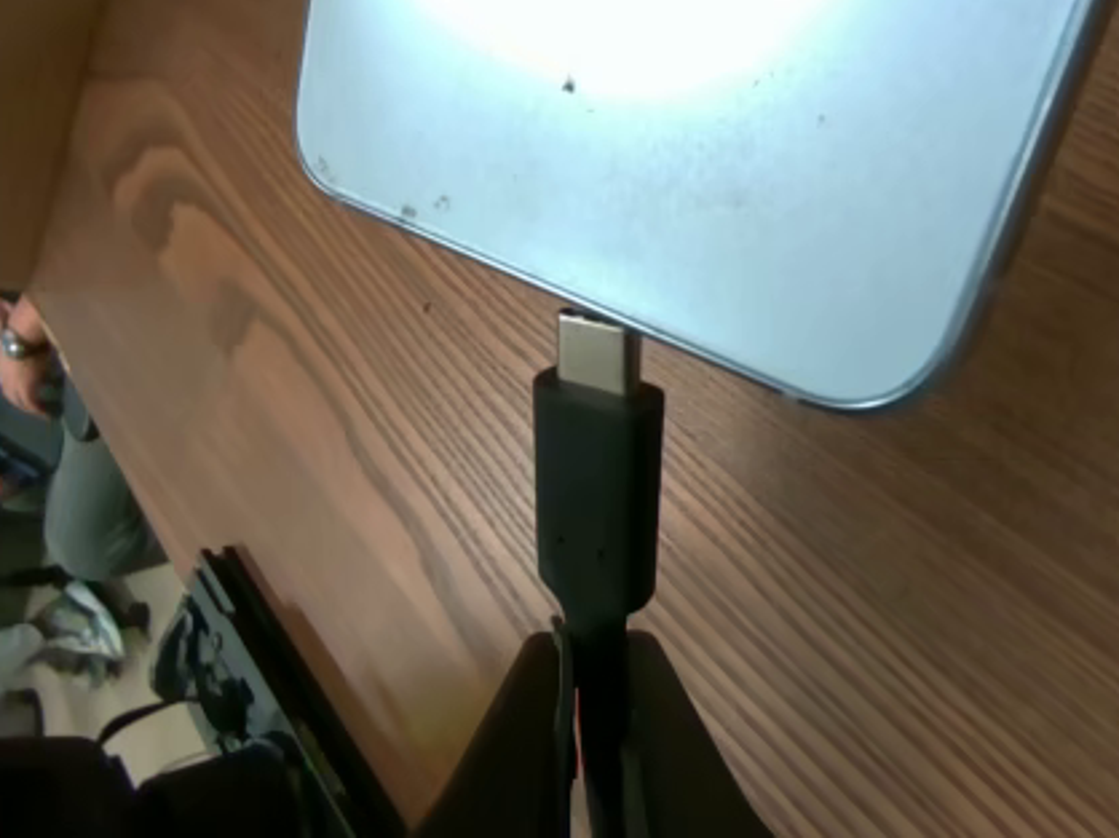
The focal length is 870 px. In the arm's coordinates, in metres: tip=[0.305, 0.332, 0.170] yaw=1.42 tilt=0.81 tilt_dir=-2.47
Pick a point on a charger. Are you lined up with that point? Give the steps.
Charger: at (600, 504)
Where the gripper would land if lowered straight down: (999, 531)
Gap right in the image ≈ 0.006 m (measured parallel to the ground, though from here the point appears left of the landing spot)
Gap up in the image ≈ 0.019 m
Image right, in the arm's axes = (cos(yaw), sin(yaw)) = (cos(1.42), sin(1.42)) = (0.150, 0.989)
Image up, in the arm's axes = (-sin(yaw), cos(yaw)) = (-0.989, 0.150)
Move = gap right * image right + gap up * image up = 0.006 * (0.150, 0.989) + 0.019 * (-0.989, 0.150) = (-0.018, 0.009) m
Target = tip + move = (0.305, 0.332) + (-0.018, 0.009) = (0.287, 0.341) m
Distance to move = sqrt((-0.018)^2 + 0.009^2) = 0.02012 m
Lined up (within 0.02 m)? 0.02012 >= 0.02, so no
